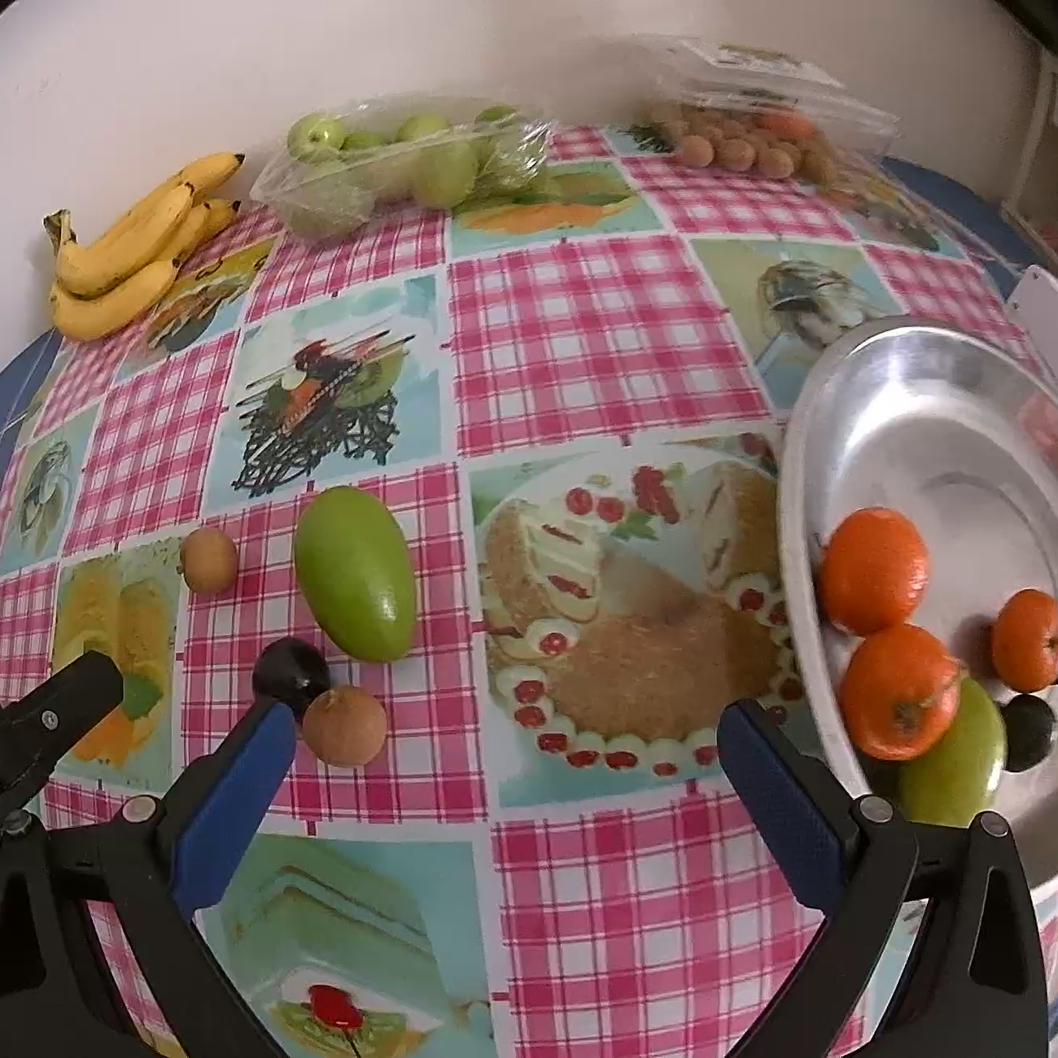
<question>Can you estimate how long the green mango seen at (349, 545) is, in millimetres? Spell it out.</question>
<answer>fifty-three millimetres</answer>
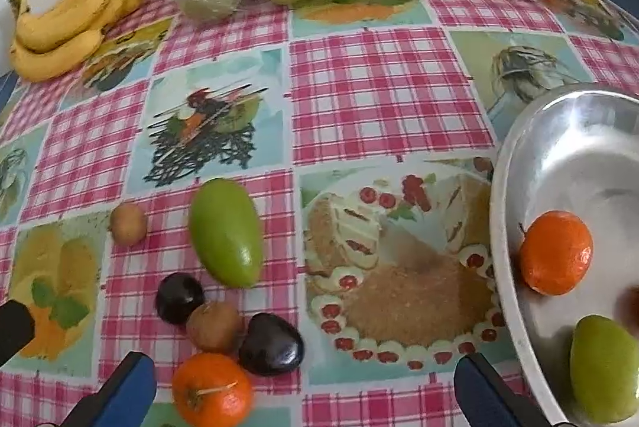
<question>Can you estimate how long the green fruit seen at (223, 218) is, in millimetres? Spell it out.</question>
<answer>fifty-two millimetres</answer>
